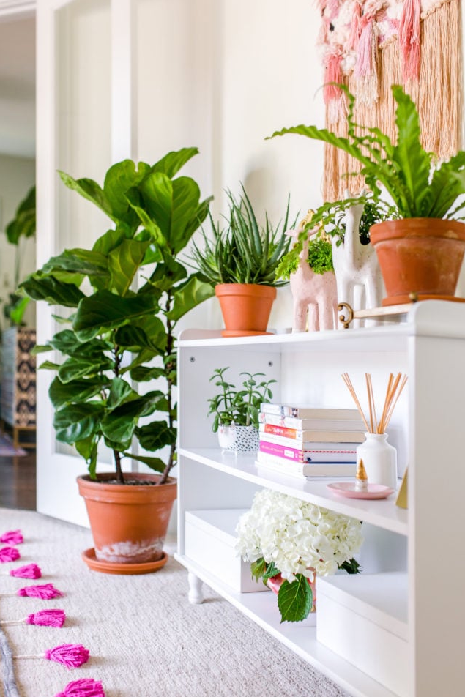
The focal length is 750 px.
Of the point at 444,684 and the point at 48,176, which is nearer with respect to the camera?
the point at 444,684

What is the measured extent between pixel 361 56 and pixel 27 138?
5.69m

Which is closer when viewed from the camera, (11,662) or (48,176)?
(11,662)

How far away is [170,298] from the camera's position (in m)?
2.51

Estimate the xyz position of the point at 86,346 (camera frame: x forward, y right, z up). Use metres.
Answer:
(2.41, -0.47, 0.01)

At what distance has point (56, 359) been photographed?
3.24 m

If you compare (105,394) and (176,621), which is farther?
(105,394)

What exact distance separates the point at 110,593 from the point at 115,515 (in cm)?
29

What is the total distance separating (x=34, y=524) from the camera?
313 cm

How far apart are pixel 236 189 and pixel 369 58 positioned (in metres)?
1.01

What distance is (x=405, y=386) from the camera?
1.77m

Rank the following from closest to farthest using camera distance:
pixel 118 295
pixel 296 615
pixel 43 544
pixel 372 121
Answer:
1. pixel 296 615
2. pixel 372 121
3. pixel 118 295
4. pixel 43 544

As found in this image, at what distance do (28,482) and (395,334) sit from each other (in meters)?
3.41

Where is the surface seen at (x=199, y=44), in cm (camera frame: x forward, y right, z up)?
(311, -14, 126)

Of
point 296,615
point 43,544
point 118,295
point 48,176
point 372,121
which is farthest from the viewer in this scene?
point 48,176

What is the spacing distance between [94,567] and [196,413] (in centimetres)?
67

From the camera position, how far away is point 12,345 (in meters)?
6.05

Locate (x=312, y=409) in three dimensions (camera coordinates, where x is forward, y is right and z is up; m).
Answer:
(1.66, 0.18, -0.14)

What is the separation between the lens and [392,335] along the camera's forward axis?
121 centimetres

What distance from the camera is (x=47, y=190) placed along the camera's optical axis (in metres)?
3.29

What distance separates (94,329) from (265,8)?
4.26 ft

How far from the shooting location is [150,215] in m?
2.38

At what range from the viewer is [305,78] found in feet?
7.53
